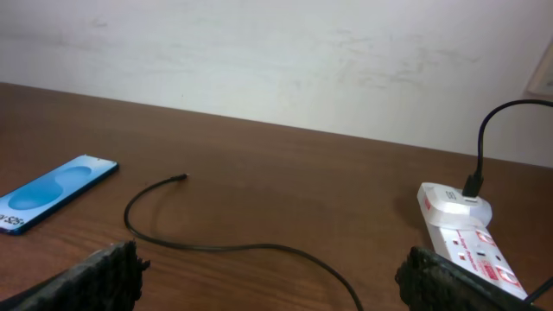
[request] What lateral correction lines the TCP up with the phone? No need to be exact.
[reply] 30 cm to the left
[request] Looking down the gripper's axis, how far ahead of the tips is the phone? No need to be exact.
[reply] around 22 cm
